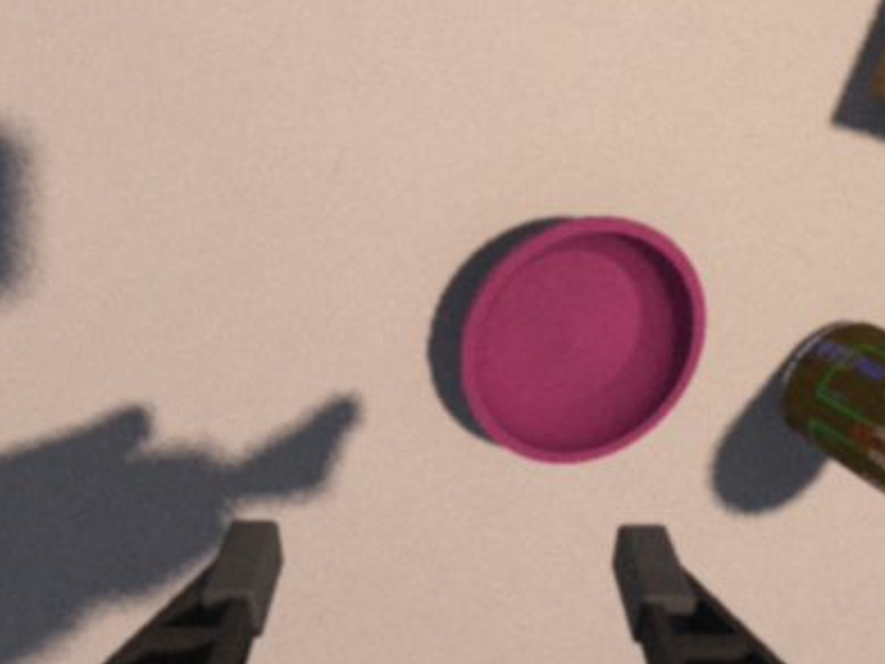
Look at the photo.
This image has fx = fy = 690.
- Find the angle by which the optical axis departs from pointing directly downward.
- 24°
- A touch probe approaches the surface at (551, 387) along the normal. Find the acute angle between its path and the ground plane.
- 90°
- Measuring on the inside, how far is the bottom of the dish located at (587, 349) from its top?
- 2 cm
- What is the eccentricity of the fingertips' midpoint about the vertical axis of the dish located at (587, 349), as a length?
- 7 cm
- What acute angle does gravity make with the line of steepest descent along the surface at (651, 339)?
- 43°
